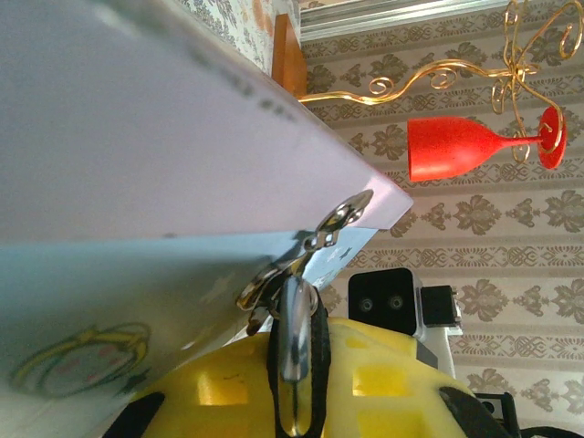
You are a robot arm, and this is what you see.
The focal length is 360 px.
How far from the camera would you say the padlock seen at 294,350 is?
0.069 metres from the camera.

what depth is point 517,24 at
Around 0.613 metres.

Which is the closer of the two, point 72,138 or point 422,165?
Point 72,138 is nearer.

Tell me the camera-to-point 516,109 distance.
Somewhere near 0.564 metres.

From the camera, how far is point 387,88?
Roughly 0.516 metres.

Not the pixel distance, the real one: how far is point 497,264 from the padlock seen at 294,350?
My estimate is 0.605 metres.

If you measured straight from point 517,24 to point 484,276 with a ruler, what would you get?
About 0.443 metres apart.

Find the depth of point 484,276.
0.577 metres or so.

